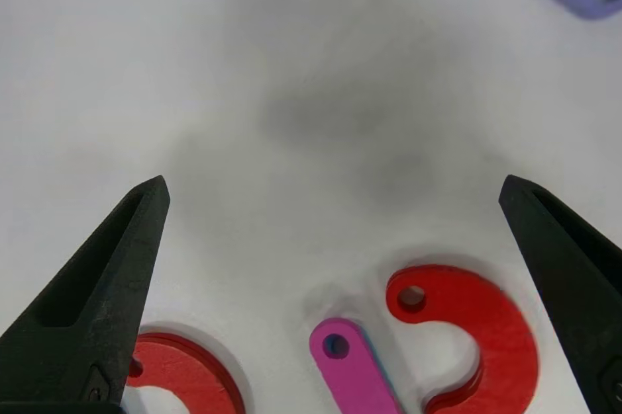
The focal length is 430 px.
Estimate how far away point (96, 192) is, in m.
0.17
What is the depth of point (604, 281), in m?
0.08
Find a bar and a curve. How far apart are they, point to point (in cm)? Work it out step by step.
Bar: pixel (356, 377), depth ≈ 15.2 cm
Curve: pixel (507, 352), depth ≈ 14.4 cm
Gap in the image plane ≈ 5.2 cm
Depth gap = 15.2 − 14.4 = 0.8 cm
Distance = √(gap in the image plane² + depth gap²) = √(5.2² + 0.8²) = 5.3 cm
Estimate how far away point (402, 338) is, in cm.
15.8
